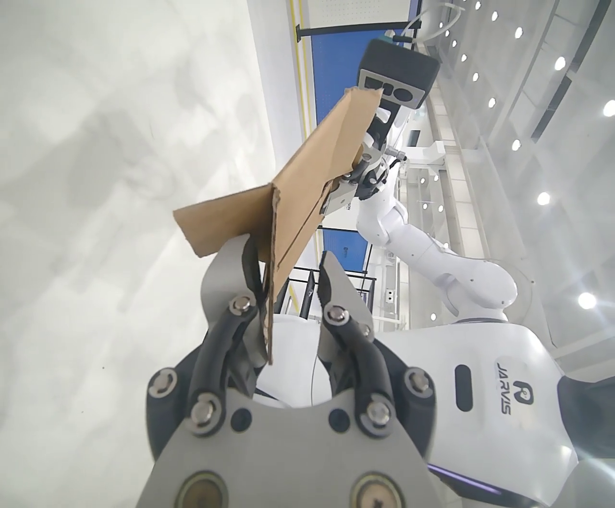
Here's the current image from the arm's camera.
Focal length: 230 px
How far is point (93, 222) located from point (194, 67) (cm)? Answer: I'd say 24.8 cm.
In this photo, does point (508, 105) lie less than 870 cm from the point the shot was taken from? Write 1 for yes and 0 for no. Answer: 1
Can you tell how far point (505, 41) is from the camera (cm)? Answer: Somewhere near 354.7 cm.
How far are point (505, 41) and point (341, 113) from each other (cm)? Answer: Around 632.3 cm.
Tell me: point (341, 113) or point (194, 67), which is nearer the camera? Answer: Point (341, 113) is nearer the lens.
